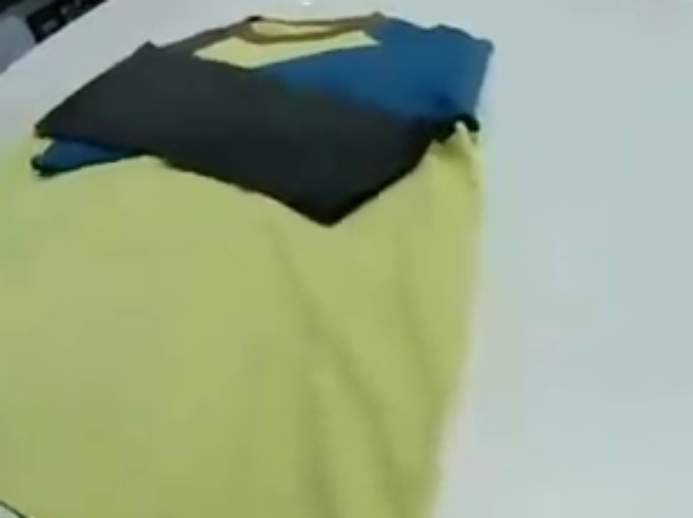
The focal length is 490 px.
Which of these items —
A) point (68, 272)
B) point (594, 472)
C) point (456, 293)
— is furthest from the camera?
point (68, 272)

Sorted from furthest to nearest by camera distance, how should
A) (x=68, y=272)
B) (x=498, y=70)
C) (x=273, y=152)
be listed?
(x=498, y=70), (x=273, y=152), (x=68, y=272)

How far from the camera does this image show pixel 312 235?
212 mm

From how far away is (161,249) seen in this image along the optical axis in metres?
0.22

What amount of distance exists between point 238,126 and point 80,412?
18.7 centimetres

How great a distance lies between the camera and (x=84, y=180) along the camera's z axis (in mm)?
278

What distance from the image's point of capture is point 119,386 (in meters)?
0.17

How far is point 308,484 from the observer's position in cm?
13.6

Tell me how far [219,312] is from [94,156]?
7.06 inches

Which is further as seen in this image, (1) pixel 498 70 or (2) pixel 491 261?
(1) pixel 498 70

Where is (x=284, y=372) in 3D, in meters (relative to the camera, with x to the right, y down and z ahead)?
(-0.021, 0.039, 0.165)

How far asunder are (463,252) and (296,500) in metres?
0.12

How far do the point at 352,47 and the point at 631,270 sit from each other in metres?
0.26

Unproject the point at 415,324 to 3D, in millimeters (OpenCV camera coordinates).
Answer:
(25, 23, 175)

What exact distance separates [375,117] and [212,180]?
9.7 centimetres

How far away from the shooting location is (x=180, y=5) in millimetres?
576

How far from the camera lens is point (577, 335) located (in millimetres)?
165

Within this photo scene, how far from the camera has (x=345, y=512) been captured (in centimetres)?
12.9

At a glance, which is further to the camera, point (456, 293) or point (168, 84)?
point (168, 84)

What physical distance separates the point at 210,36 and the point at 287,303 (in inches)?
13.88

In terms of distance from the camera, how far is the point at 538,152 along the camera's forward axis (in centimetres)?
24.6

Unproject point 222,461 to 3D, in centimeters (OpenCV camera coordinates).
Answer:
(-3.9, 6.4, 14.3)

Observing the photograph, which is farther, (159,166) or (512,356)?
(159,166)
